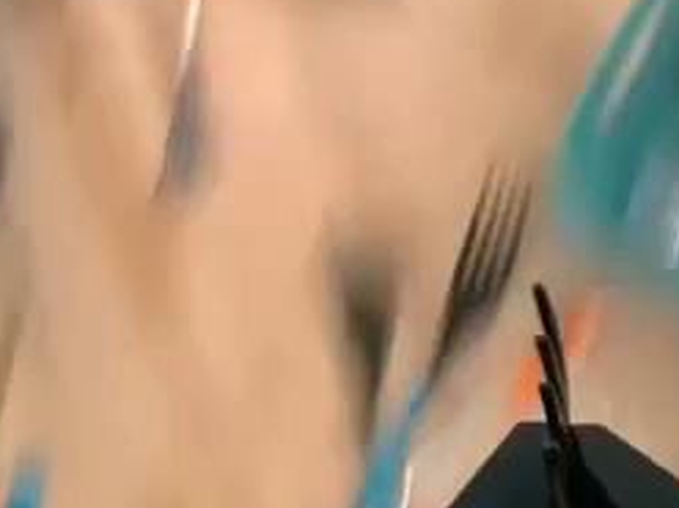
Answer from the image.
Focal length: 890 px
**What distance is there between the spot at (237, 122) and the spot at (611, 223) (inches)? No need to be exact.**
Approx. 8 in.

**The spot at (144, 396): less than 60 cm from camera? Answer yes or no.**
Yes.

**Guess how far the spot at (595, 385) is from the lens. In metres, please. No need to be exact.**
Approx. 0.37 m.

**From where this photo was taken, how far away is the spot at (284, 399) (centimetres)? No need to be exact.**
Approx. 42 cm.

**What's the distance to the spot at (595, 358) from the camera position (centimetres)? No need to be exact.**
Approx. 37 cm.

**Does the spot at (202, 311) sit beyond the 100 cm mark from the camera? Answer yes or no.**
No.

